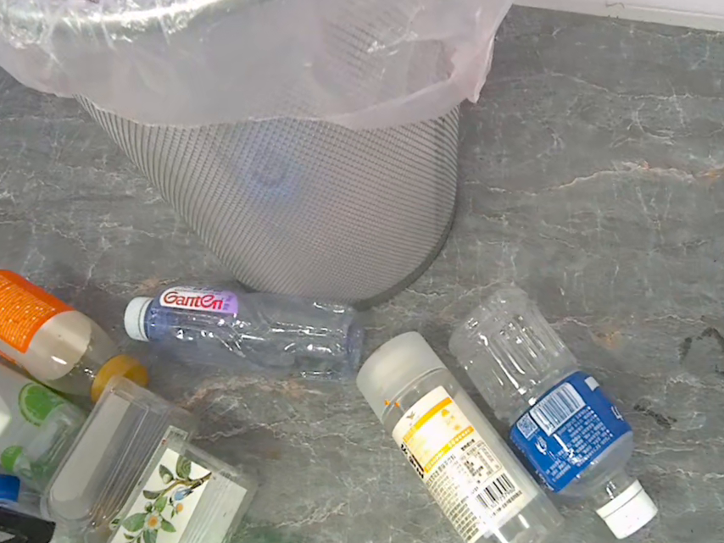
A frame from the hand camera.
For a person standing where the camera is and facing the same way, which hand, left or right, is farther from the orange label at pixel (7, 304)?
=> right
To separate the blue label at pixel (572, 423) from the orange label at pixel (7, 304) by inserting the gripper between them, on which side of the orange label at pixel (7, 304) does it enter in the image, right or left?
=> right
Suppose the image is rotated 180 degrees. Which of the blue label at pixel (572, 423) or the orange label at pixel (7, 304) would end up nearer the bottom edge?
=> the orange label
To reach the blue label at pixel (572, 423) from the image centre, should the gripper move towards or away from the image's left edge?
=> away from
